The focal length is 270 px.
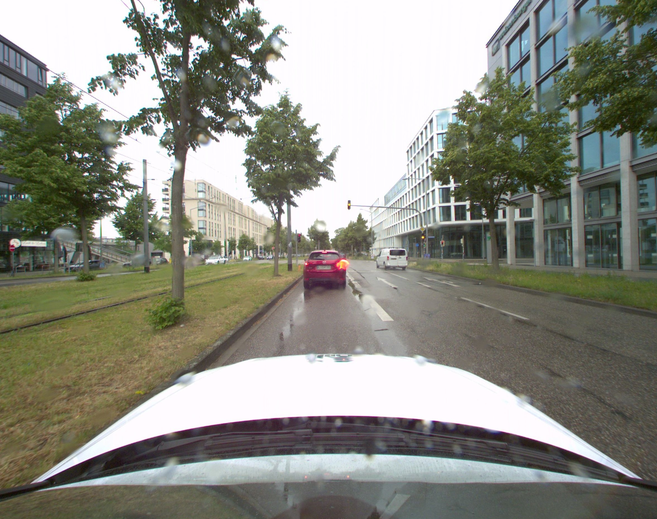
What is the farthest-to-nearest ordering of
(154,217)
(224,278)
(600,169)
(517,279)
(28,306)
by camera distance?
(154,217), (600,169), (224,278), (517,279), (28,306)

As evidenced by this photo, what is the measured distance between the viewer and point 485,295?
9502 mm

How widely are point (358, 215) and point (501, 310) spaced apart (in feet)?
213

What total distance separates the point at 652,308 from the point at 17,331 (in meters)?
13.7

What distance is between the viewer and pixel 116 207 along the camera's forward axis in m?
16.1

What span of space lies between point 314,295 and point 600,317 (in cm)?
768

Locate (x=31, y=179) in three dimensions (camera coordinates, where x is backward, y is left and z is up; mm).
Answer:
(-12838, 14383, 3847)

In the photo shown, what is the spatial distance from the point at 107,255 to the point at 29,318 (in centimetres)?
6361

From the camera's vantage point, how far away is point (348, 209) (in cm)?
2492

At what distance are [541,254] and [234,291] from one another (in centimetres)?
2894

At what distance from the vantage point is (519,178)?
43.4 ft

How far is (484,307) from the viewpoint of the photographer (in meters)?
7.34

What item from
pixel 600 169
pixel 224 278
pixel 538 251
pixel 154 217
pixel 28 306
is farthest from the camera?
pixel 154 217

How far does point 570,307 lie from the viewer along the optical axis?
23.7 ft

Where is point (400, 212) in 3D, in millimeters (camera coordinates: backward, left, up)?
(-76996, -20576, 13294)

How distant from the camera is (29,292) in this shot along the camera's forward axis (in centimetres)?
1116

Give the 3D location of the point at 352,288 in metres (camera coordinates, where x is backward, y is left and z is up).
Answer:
(-11.51, -1.02, -1.21)

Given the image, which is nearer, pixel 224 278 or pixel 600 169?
pixel 224 278

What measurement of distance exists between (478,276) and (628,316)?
26.0 ft

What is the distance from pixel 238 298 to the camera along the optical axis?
8.49 meters

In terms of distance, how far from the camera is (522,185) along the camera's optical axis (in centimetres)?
1310

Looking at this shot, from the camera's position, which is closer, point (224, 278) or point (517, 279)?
point (517, 279)

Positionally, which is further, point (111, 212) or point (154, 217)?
point (154, 217)
